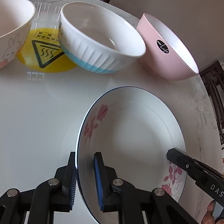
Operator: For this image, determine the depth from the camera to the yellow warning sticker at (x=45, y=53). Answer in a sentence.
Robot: The distance between the lens and the yellow warning sticker at (x=45, y=53) is 15.0 centimeters.
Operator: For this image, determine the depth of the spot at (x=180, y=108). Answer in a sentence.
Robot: The distance between the lens and the spot at (x=180, y=108) is 28.4 centimeters.
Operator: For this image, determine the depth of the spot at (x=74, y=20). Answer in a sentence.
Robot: The distance between the lens and the spot at (x=74, y=20) is 14.8 centimeters.
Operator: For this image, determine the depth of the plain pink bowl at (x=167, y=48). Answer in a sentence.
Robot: The distance between the lens and the plain pink bowl at (x=167, y=48) is 17.2 centimeters.
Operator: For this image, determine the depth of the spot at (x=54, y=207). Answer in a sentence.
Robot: The distance between the lens and the spot at (x=54, y=207) is 5.7 centimeters.
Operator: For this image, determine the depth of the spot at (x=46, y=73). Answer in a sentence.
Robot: The distance between the lens and the spot at (x=46, y=73) is 14.0 centimeters.
